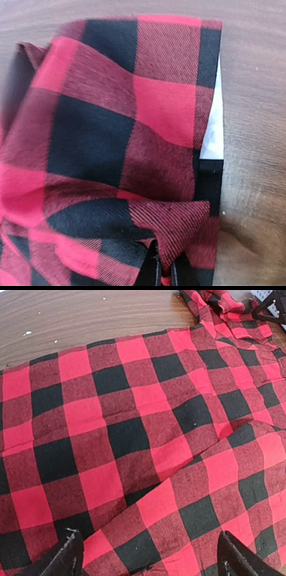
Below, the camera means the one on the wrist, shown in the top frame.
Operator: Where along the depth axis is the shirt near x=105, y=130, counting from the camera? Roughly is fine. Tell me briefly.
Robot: Depth: 121 millimeters.
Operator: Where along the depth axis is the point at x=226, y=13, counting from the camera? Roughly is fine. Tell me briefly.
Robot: Depth: 120 millimeters.
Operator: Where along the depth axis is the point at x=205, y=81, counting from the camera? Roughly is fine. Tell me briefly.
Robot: Depth: 119 millimeters.
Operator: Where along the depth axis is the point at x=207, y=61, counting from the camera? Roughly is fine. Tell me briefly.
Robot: Depth: 120 millimeters.
